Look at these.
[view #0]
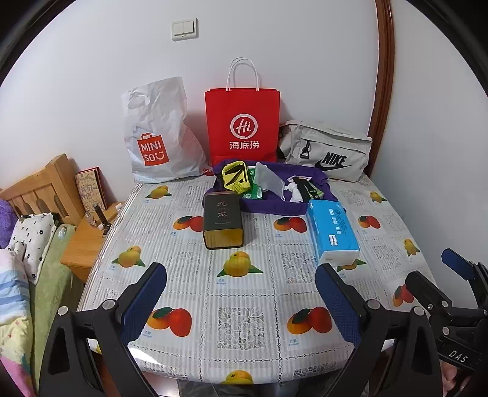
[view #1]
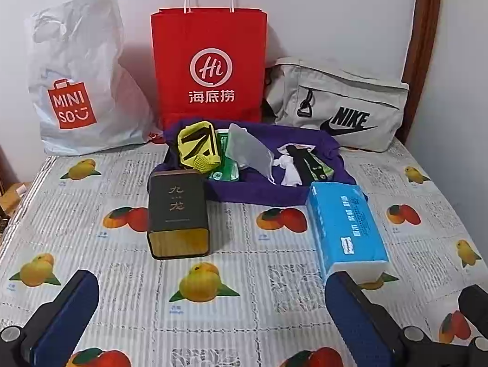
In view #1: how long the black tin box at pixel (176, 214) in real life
approx. 0.133 meters
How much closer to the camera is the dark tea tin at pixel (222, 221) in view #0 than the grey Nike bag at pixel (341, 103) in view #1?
0.185 meters
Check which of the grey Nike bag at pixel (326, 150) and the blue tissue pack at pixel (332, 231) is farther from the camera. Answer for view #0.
the grey Nike bag
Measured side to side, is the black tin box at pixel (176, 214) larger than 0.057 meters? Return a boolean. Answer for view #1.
true
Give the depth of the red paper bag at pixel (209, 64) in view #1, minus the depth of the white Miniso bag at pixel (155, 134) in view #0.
0.091 meters
